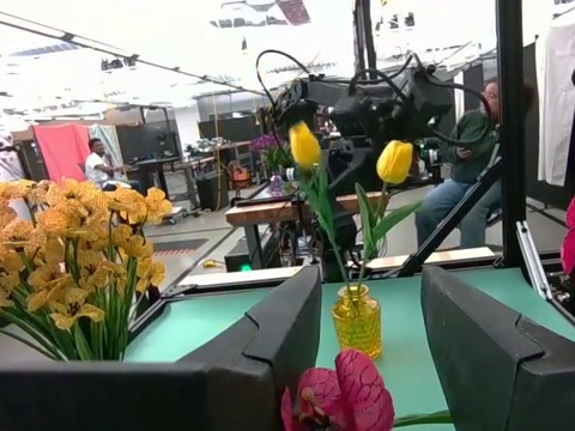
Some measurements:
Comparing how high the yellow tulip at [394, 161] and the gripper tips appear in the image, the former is higher.
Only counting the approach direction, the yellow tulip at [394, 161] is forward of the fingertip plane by 354 millimeters.
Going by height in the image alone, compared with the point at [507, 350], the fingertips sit higher.
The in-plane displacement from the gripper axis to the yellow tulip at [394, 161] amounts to 52 millimeters to the right and 36 millimeters down.
